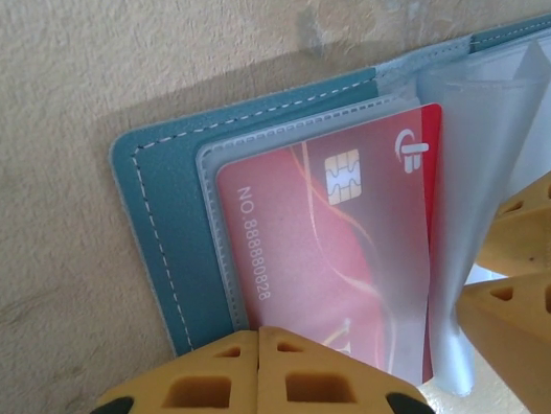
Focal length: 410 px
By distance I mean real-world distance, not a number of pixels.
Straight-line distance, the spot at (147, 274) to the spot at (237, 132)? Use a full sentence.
The vector from the spot at (147, 274) to the spot at (237, 132) has a length of 3.3 cm.
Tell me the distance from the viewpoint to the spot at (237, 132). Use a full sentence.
From where the picture was taken, the spot at (237, 132) is about 7.9 cm away.
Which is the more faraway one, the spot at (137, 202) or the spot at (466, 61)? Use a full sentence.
Between the spot at (137, 202) and the spot at (466, 61), the one lying at greater depth is the spot at (466, 61).
